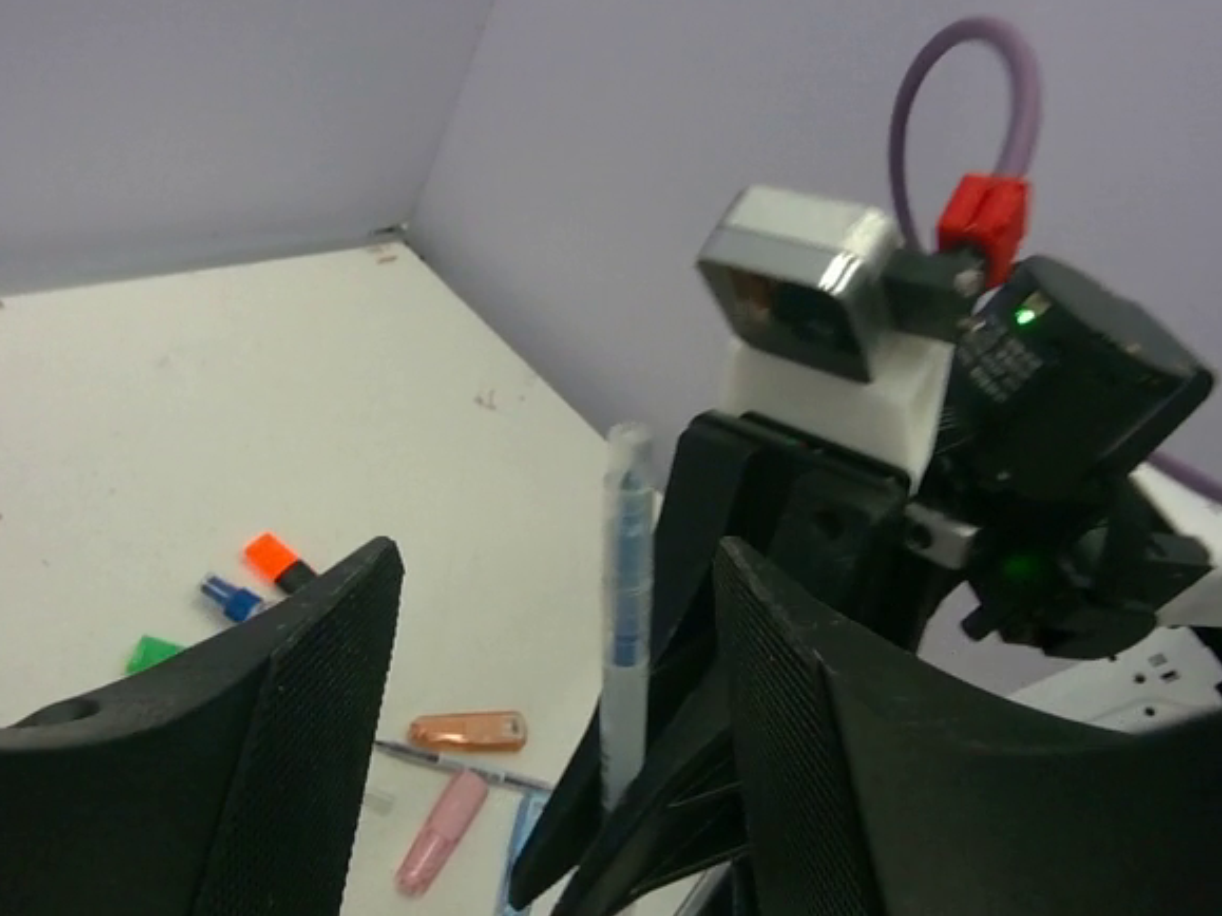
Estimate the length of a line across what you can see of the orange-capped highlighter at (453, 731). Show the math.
Actual size ≈ 8.4 cm
Endpoints: (408, 731), (526, 731)
Apparent size = 526 - 408 = 118 px
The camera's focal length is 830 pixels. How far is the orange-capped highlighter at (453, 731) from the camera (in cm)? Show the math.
Depth = focal length · actual size / apparent size = 830 · 8.4 / 118 = 59.1 cm
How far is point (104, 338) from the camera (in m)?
0.683
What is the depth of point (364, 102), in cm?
85.3
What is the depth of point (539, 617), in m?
0.691
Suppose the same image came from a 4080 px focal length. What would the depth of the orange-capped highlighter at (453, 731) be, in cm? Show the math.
Depth = focal length · actual size / apparent size = 4080 · 8.4 / 118 = 290.4 cm
